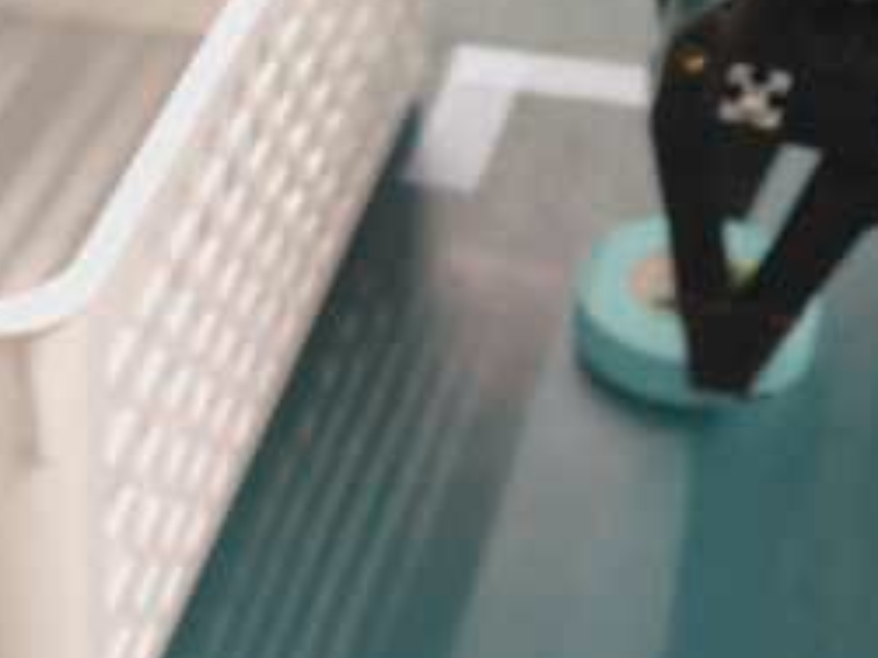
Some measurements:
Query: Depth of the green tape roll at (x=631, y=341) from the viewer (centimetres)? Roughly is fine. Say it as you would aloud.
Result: Forty-six centimetres
